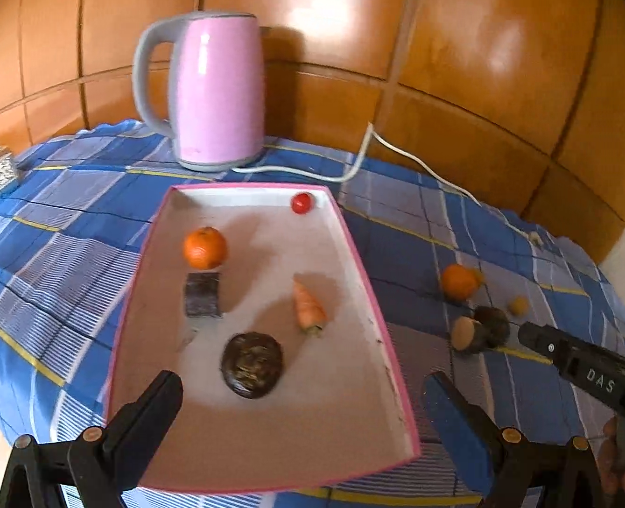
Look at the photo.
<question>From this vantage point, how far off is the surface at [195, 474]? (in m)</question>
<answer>0.124 m</answer>
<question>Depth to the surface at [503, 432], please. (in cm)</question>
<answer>5.8 cm</answer>
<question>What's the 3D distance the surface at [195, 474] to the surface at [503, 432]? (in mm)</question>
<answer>166 mm</answer>
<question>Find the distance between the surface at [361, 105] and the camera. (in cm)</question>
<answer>48.5 cm</answer>
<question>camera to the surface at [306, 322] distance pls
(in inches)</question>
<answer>8.1 in</answer>
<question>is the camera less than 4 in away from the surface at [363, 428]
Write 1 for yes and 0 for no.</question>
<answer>0</answer>
